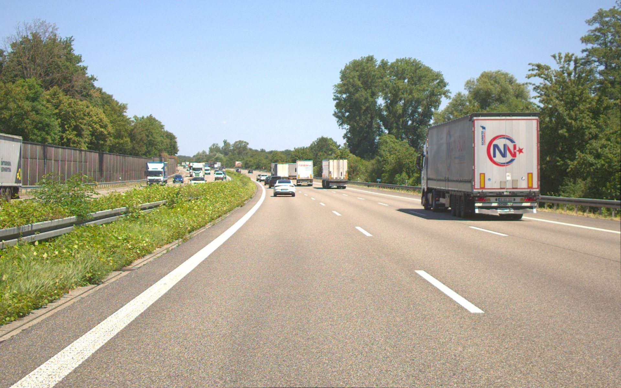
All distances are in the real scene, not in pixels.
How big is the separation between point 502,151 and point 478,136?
2.38m

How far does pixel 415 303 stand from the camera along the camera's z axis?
14.1 meters

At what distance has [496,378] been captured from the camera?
8602 millimetres

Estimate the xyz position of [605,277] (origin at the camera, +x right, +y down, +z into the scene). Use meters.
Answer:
(4.78, 1.39, 17.80)

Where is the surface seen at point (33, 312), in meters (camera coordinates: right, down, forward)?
(-3.02, 1.34, 12.15)

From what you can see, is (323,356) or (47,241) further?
(47,241)

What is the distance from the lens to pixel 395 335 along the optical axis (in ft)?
36.5

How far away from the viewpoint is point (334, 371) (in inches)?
354

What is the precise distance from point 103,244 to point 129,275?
7.83ft

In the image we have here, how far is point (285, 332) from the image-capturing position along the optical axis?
11.3m

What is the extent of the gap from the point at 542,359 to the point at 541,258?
12.4 m

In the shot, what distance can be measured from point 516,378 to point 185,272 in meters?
10.7

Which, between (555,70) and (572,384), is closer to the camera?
(572,384)

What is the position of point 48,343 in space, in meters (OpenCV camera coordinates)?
(-2.45, 1.43, 10.44)

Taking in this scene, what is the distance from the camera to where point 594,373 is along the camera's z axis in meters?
8.92

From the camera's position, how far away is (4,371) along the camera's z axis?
29.2ft

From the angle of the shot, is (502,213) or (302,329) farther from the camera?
(502,213)

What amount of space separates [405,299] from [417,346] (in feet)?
13.0

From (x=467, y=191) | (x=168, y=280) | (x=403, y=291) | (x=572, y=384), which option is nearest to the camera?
(x=572, y=384)

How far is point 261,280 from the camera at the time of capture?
17022 mm

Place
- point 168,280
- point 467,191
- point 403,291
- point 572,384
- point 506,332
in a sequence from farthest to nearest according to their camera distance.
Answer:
point 467,191 → point 168,280 → point 403,291 → point 506,332 → point 572,384

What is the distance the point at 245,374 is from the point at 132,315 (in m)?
3.96

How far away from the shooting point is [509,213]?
134 feet
